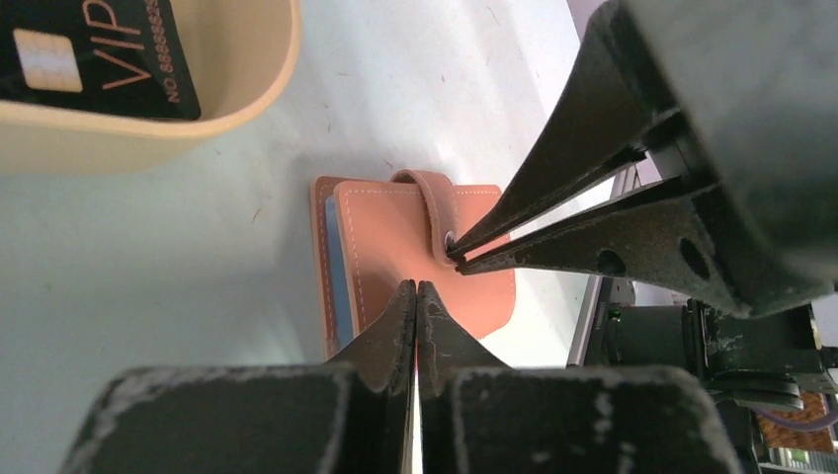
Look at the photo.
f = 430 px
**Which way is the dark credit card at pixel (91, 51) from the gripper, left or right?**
left

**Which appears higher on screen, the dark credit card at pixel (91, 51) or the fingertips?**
the dark credit card at pixel (91, 51)

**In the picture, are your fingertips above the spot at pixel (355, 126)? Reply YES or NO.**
NO

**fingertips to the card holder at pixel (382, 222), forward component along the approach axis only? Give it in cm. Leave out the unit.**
2

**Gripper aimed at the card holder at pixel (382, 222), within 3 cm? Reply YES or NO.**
YES

